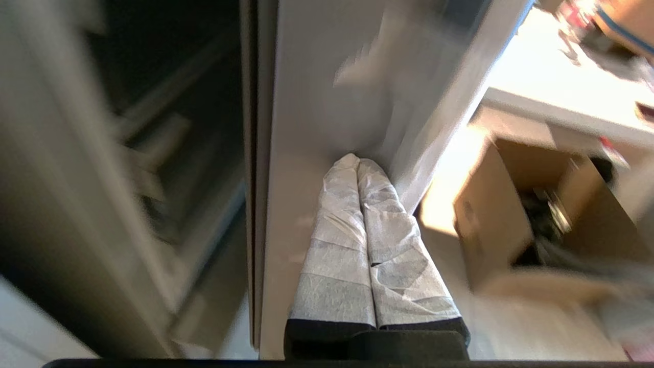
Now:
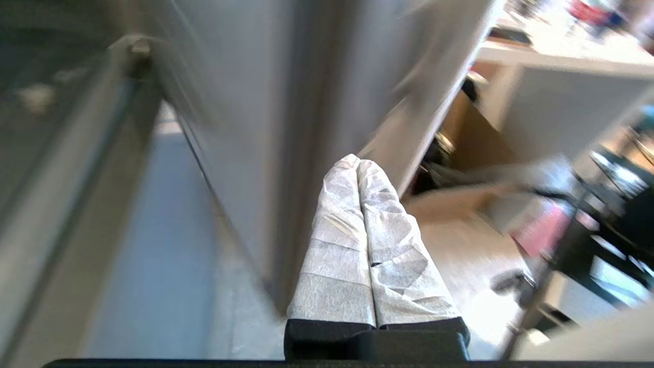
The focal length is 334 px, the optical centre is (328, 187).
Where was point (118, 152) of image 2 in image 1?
hidden
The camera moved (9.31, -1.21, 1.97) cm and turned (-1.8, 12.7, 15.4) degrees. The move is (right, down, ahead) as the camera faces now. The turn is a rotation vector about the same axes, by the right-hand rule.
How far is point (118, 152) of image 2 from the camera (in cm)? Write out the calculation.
In image 1: hidden, so can't triangulate
Estimated depth ~ 49.8 cm
